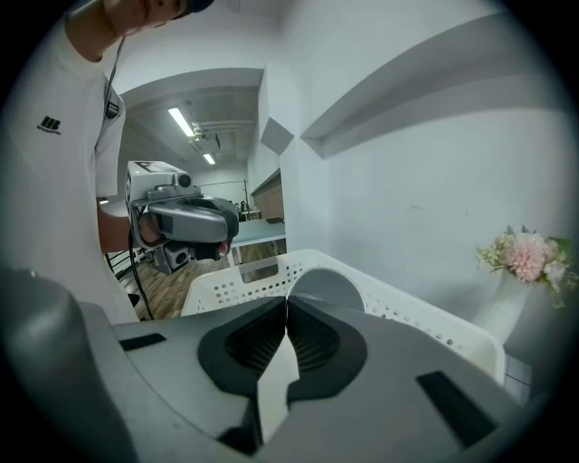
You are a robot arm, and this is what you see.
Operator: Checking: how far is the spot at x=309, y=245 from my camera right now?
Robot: Looks like 997 millimetres.
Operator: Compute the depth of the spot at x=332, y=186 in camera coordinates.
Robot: Close to 854 millimetres.
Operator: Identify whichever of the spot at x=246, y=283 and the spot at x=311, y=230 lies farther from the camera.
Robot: The spot at x=311, y=230 lies farther out.
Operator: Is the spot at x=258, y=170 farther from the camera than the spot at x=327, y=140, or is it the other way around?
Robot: The spot at x=258, y=170 is deeper.
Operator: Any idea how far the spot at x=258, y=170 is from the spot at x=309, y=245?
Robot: Around 2574 millimetres, point to point.
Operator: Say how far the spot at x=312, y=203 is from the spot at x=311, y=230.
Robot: Straight line: 188 millimetres.
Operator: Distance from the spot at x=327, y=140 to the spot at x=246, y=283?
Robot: Straight line: 950 millimetres.
